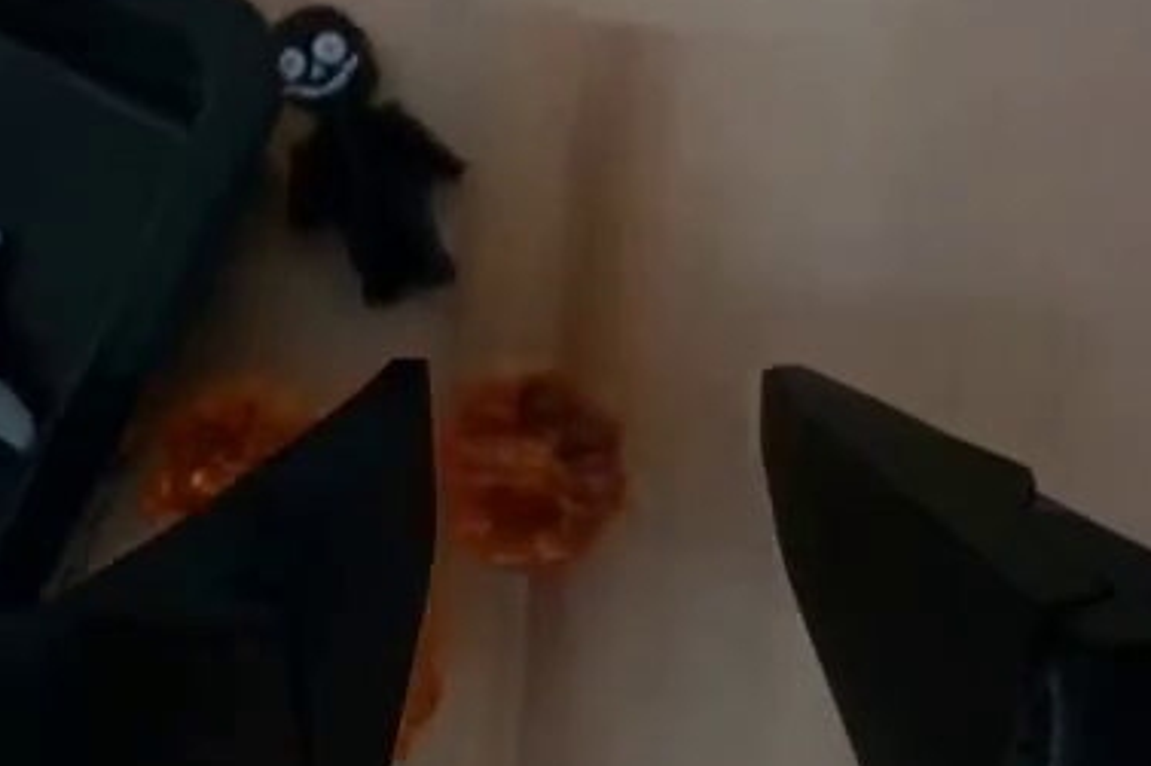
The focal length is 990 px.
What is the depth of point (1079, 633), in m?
0.058
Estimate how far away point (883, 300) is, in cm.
11.9
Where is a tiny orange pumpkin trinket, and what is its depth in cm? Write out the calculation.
Location: (538, 489)
Endpoints: (523, 377), (545, 565)
Apparent span = √((545 − 523)² + (565 − 377)²) = 189 px
Actual span ≈ 2.3 cm
Distance from the camera = focal length × actual span ÷ apparent span = 990 × 2.3 ÷ 189 = 12.0 cm
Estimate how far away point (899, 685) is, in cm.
7.9
